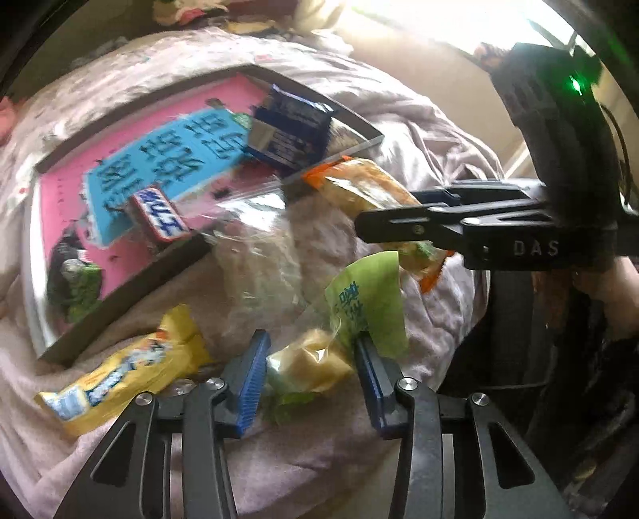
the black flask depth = not found
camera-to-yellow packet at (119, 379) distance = 3 inches
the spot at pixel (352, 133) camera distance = 7 inches
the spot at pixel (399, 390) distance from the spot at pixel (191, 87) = 14 inches
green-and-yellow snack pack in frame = yes
